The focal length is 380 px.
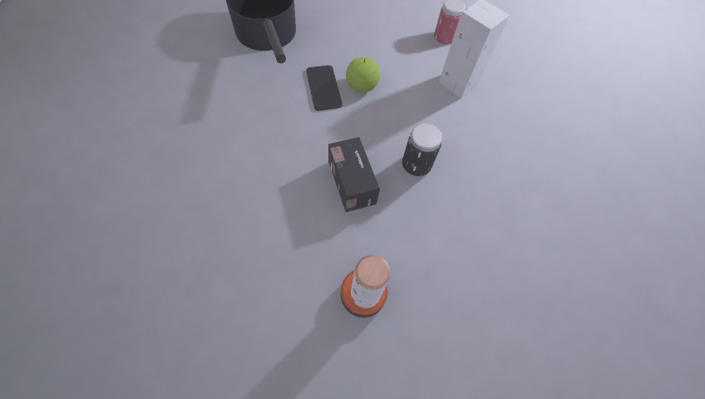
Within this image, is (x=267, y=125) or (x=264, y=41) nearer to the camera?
(x=267, y=125)

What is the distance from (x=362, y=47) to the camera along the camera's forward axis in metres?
1.029

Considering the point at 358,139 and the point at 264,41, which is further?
the point at 264,41

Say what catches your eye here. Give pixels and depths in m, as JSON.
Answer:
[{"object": "jar", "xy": [448, 21], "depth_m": 0.986}, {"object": "box", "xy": [352, 174], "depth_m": 0.755}, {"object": "phone", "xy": [323, 87], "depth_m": 0.942}, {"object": "pot", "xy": [257, 28], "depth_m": 0.942}]

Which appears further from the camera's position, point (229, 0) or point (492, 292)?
point (229, 0)

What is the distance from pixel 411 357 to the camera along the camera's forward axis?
2.182 ft

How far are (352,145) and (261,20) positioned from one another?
41.4 centimetres

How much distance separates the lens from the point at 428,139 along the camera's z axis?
29.83 inches

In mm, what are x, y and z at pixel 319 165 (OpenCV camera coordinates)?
(-73, -75, 843)

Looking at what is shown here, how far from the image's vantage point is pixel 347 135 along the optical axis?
34.91 inches

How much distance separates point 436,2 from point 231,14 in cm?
60.4

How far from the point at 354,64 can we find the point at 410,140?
10.21 inches

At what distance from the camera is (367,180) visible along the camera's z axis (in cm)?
75.1

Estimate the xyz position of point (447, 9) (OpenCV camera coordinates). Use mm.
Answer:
(243, -485, 966)

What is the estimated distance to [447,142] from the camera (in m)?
0.892

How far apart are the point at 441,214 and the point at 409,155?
142mm

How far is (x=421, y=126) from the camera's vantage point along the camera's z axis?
772mm

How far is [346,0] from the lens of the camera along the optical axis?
1.120 metres
